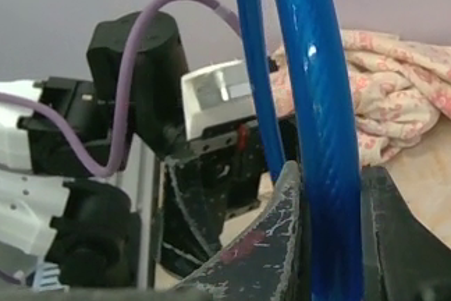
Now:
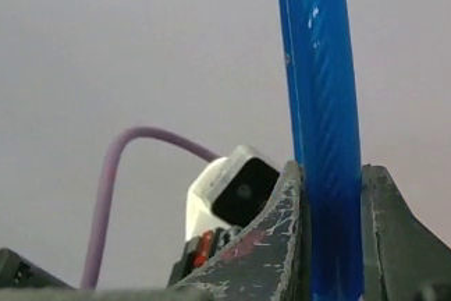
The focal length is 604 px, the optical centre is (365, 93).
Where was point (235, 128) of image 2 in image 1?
out of view
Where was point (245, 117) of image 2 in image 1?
out of view
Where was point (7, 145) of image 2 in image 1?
out of view
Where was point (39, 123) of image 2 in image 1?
out of view
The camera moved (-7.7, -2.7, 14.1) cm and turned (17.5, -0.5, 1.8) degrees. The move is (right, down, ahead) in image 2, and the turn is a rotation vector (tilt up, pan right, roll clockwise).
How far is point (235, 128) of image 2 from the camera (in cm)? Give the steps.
Match in image 1: out of view, so can't triangulate
Depth ≈ 63.8 cm
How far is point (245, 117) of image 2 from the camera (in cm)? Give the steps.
Match in image 1: out of view, so can't triangulate
Depth ≈ 63.6 cm
